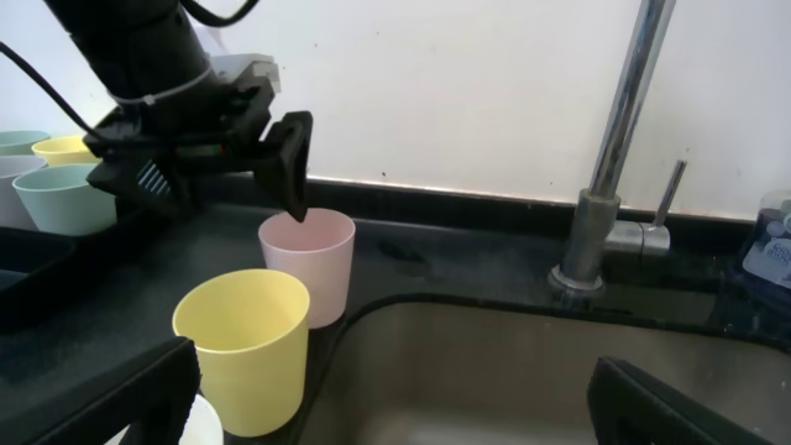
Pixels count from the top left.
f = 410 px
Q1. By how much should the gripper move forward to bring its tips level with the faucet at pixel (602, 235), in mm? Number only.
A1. 268

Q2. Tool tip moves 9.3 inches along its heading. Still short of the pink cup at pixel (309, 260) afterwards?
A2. No

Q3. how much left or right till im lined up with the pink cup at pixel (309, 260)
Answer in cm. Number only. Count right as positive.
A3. -7

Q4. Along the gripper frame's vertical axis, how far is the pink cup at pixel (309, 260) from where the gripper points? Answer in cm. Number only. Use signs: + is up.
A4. -9

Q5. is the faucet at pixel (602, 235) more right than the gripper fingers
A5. Yes

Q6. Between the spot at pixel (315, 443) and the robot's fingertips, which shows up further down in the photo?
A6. The spot at pixel (315, 443)

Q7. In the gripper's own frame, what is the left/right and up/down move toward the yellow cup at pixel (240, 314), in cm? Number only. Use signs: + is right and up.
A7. [-11, -10]

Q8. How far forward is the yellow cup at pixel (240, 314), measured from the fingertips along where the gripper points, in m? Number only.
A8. 0.14

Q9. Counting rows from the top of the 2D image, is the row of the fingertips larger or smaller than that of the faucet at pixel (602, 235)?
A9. Larger

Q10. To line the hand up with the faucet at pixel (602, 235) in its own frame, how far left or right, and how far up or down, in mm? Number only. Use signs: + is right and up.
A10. [194, -113]

